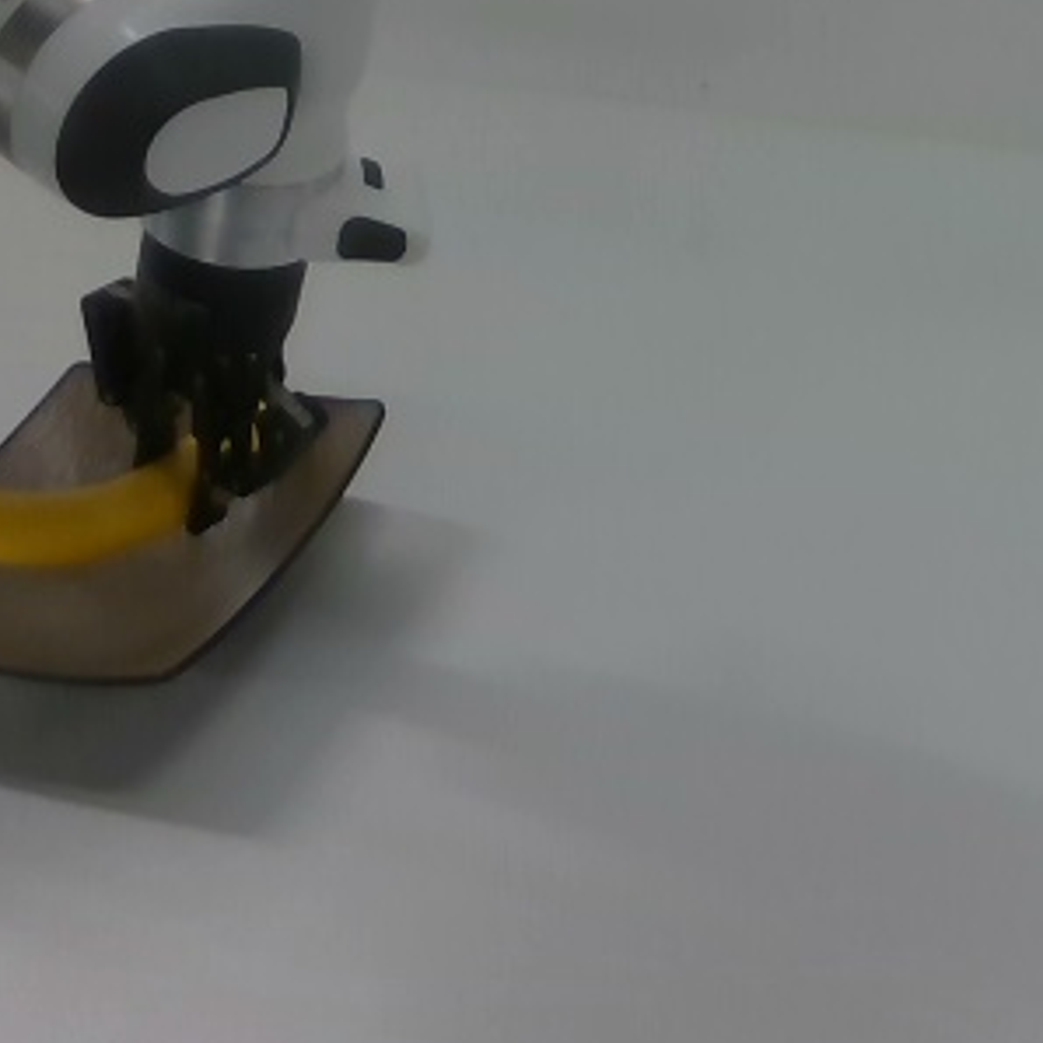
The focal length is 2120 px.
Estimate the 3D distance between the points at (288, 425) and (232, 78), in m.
0.220
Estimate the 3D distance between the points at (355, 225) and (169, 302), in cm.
9.3
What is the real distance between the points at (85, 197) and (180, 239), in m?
0.106
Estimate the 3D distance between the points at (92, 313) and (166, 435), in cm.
7.5
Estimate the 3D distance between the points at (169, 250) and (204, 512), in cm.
16.0
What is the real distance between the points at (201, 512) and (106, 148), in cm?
29.1
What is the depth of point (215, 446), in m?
1.025
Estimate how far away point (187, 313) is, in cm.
96.9
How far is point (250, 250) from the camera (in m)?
0.947
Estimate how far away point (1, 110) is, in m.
0.828
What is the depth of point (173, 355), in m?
1.018
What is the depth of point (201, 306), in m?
0.967
